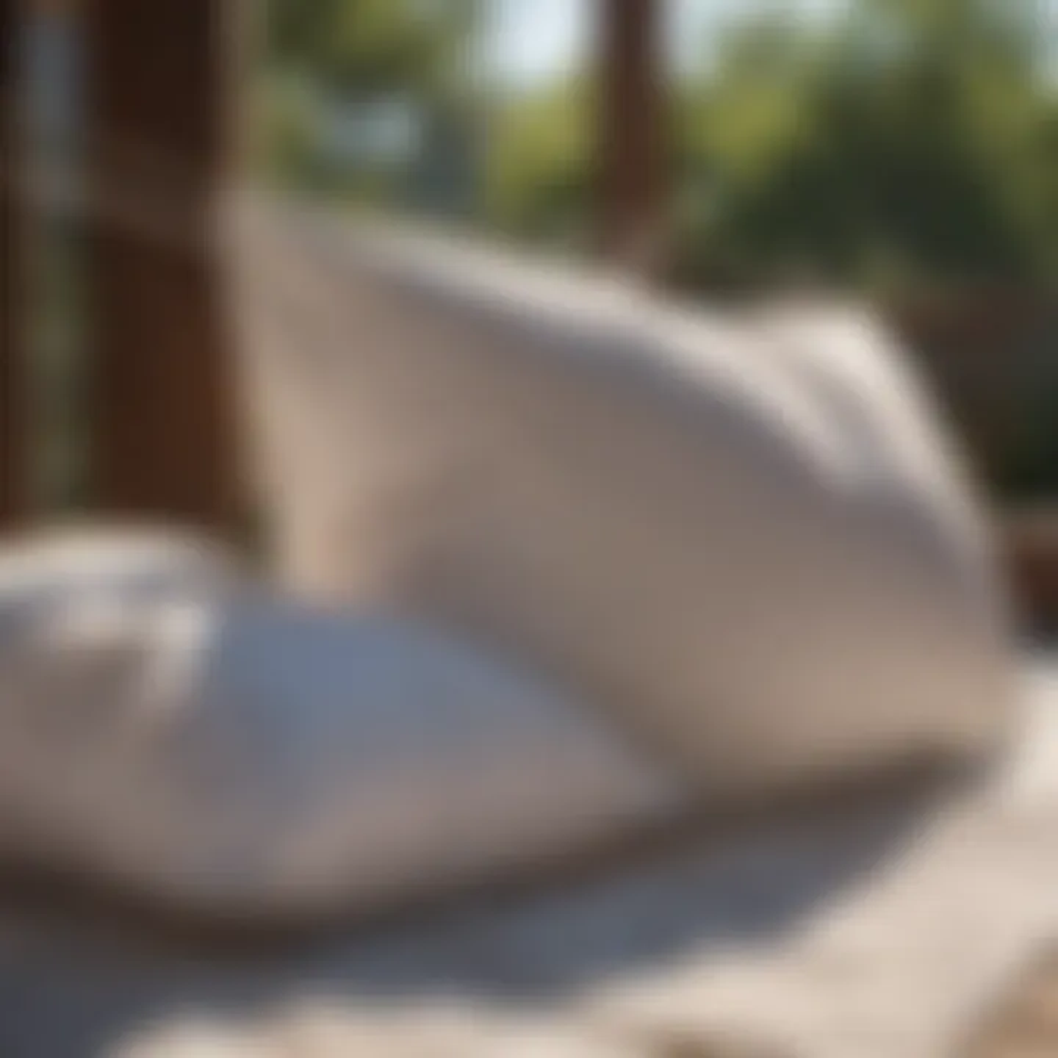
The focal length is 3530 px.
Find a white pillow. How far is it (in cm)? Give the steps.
Location: (626, 495)
Edge pixels: (244, 319), (1008, 672)
Span in the image = √((1008 - 244)² + (672 - 319)²) = 842 px
True span ≈ 55.0 cm
Distance = focal length × true span / span in the image = 3530 × 55.0 / 842 = 230.6 cm
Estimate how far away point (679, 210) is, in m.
3.43
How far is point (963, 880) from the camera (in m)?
2.14
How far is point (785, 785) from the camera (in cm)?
233.6
